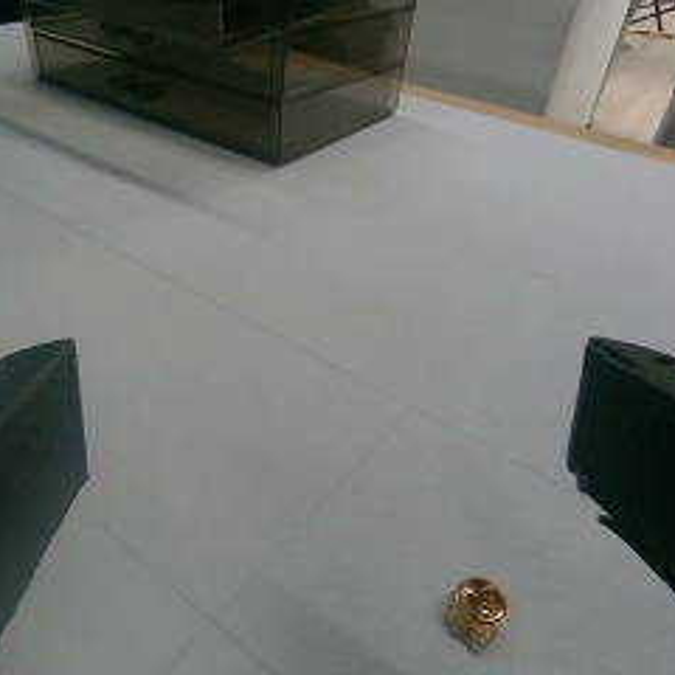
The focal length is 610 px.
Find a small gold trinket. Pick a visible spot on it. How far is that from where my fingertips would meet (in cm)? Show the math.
Where the fingertips would meet: at (320, 372), depth ~ 11.2 cm
Small gold trinket: at (476, 606), depth ~ 13.6 cm
Ahead = object depth - fingertip depth = 13.6 - 11.2 = 2.4 cm
Right of the fingertips ~ 3.7 cm
Down from the fingertips ~ 5.4 cm
Total distance = sqrt(ahead**2 + right**2 + down**2) = sqrt(2.4**2 + 3.7**2 + 5.4**2) = 7.0 cm
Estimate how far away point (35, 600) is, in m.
0.142
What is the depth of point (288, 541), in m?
0.158
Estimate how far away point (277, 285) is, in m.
0.250
